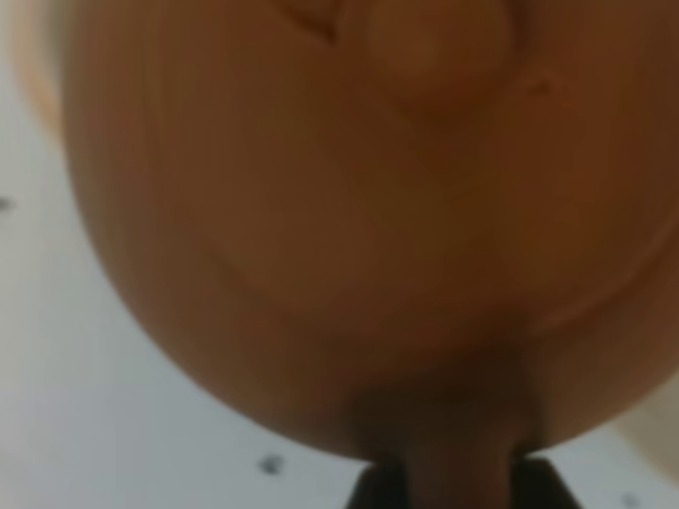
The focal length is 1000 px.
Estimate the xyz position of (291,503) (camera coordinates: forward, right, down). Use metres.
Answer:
(0.268, -0.013, 0.066)

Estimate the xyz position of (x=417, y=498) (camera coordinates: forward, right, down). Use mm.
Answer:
(103, 8, 25)

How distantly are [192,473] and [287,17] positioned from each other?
5.91 inches

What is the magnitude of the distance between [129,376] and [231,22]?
134 millimetres

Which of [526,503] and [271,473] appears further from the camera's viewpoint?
[271,473]

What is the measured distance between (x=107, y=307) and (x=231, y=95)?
0.402 feet

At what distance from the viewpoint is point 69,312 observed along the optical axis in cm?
25.8

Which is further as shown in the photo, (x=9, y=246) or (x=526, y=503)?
(x=9, y=246)

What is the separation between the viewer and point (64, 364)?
260mm

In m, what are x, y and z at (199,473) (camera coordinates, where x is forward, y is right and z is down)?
(0.266, -0.036, 0.057)

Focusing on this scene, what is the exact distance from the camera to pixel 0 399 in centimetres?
26.1

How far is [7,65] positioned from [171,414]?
9.5 centimetres

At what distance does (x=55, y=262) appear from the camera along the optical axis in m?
0.257

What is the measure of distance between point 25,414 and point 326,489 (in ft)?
0.258

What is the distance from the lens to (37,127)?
0.825 feet

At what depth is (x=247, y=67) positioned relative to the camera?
150 mm

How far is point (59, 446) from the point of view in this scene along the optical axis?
26.4 centimetres

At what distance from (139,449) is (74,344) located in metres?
0.032

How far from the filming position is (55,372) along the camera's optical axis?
261mm

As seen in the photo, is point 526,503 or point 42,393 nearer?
point 526,503

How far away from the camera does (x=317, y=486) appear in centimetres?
26.8
